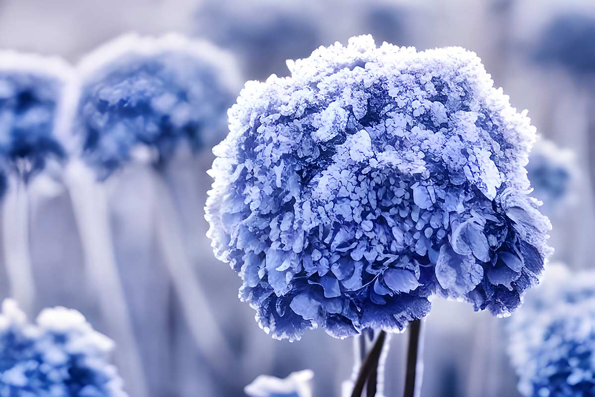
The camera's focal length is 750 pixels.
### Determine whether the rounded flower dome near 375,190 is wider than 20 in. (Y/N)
N.

